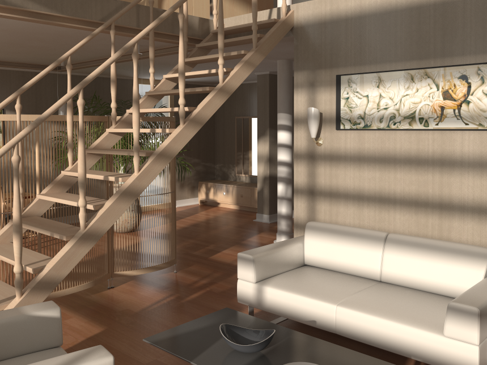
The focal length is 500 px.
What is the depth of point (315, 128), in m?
4.509
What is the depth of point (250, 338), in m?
2.723
